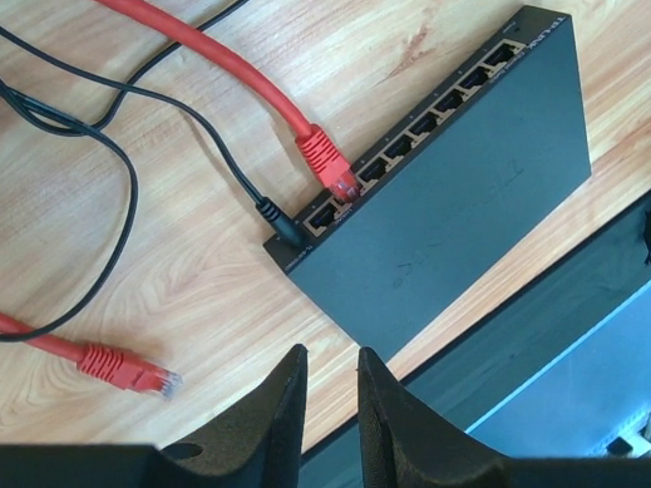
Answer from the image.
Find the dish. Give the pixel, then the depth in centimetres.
not in frame
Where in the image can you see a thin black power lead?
277,223
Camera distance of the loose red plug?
around 20.1 cm
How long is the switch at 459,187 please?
around 15.7 cm
